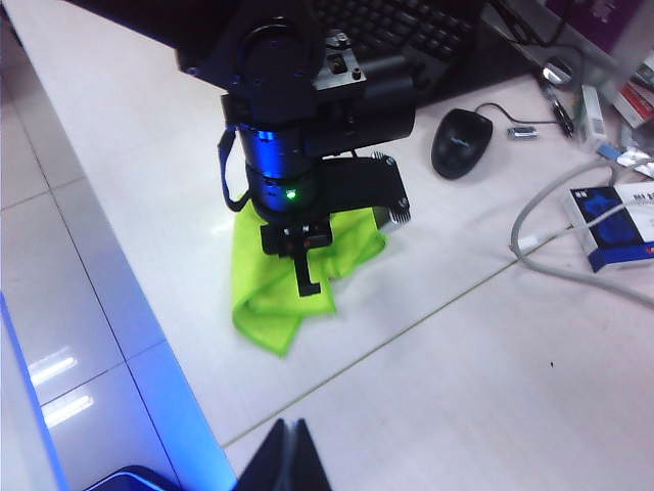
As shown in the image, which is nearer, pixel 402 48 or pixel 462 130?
pixel 462 130

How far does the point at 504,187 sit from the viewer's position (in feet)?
1.791

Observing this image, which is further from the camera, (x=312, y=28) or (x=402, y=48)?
(x=402, y=48)

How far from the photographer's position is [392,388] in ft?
1.369

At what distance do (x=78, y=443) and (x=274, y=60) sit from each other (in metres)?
1.112

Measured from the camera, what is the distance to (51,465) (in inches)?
14.10

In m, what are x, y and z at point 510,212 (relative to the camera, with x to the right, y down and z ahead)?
(0.201, -0.036, 0.528)

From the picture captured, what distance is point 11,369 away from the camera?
0.393m

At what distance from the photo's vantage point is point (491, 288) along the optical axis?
476mm

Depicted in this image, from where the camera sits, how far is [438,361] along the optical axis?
43.2cm

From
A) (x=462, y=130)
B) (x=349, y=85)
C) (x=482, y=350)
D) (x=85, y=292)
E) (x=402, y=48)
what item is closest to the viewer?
(x=349, y=85)

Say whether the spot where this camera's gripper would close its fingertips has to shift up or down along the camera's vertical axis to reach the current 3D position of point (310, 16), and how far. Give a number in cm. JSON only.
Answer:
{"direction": "up", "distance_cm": 14.9}

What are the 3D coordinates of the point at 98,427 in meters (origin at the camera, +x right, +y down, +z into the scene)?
(-0.534, 0.417, 1.064)

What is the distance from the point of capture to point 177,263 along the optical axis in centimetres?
46.7

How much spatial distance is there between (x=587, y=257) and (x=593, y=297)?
4.7cm

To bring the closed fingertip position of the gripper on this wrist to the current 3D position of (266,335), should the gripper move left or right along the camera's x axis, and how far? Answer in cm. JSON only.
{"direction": "left", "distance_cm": 5.2}

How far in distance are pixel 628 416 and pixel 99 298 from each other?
1.211m

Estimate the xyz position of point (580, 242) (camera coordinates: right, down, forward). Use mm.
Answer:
(270, -1, 509)

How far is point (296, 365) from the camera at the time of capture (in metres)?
0.422

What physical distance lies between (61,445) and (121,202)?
82.2cm

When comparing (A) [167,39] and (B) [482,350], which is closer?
(A) [167,39]

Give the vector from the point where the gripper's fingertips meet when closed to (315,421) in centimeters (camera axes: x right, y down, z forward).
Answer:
(-0.6, 11.5, 30.3)

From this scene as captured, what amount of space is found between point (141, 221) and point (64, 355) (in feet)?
2.840

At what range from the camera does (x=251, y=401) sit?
401 millimetres

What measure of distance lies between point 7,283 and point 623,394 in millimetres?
1405

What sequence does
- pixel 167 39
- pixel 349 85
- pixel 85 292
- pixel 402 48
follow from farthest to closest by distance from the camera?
pixel 85 292, pixel 402 48, pixel 349 85, pixel 167 39

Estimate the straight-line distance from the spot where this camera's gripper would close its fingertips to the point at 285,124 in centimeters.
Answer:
21.3
